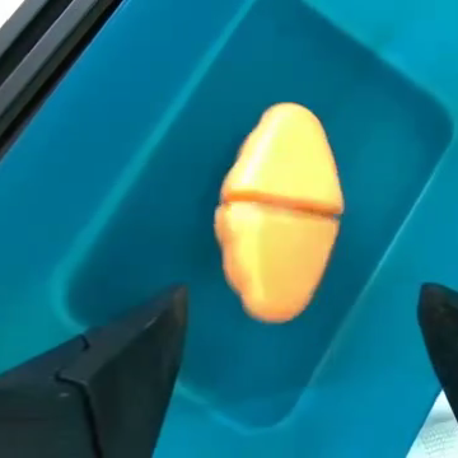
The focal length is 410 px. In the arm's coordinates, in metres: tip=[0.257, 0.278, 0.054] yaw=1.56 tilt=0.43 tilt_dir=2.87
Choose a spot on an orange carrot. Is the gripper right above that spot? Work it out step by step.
Orange carrot: at (279, 210)
Where the gripper would land: (295, 295)
Offset right in the picture: about -0.005 m
Offset up in the picture: about 0.028 m
Picture right, in the arm's axes = (cos(yaw), sin(yaw)) = (cos(1.56), sin(1.56)) = (0.011, 1.000)
Picture up, in the arm's axes = (-sin(yaw), cos(yaw)) = (-1.000, 0.011)
Move = offset right * picture right + offset up * picture up = -0.005 * (0.011, 1.000) + 0.028 * (-1.000, 0.011) = (-0.028, -0.005) m
Target = tip + move = (0.257, 0.278) + (-0.028, -0.005) = (0.229, 0.273) m
Length of the move = sqrt((-0.028)^2 + (-0.005)^2) = 0.028 m
Lined up (within 0.02 m)? 0.028 >= 0.02, so no
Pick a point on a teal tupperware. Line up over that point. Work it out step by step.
Teal tupperware: at (57, 256)
Where the gripper would land: (295, 295)
Offset right in the picture: about -0.086 m
Offset up in the picture: about 0.013 m
Picture right, in the arm's axes = (cos(yaw), sin(yaw)) = (cos(1.56), sin(1.56)) = (0.011, 1.000)
Picture up, in the arm's axes = (-sin(yaw), cos(yaw)) = (-1.000, 0.011)
Move = offset right * picture right + offset up * picture up = -0.086 * (0.011, 1.000) + 0.013 * (-1.000, 0.011) = (-0.014, -0.086) m
Target = tip + move = (0.257, 0.278) + (-0.014, -0.086) = (0.243, 0.192) m
Length of the move = sqrt((-0.014)^2 + (-0.086)^2) = 0.087 m
Lined up before the move (within 0.02 m)? 0.087 >= 0.02, so no
